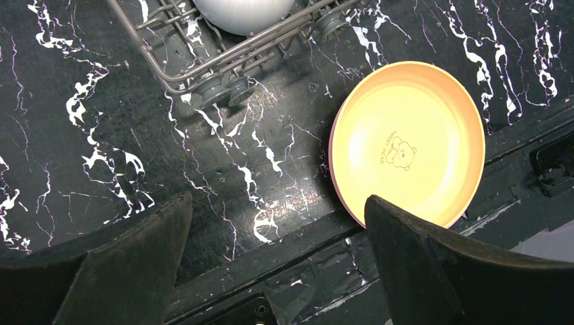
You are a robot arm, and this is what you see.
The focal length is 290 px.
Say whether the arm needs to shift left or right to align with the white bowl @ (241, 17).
Left
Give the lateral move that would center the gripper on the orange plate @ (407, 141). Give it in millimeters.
Right by 153 mm
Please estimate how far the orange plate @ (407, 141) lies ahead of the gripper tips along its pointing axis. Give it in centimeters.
About 16.2 cm
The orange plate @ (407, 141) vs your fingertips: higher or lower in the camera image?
Higher
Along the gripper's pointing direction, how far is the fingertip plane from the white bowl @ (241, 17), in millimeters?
About 205 mm
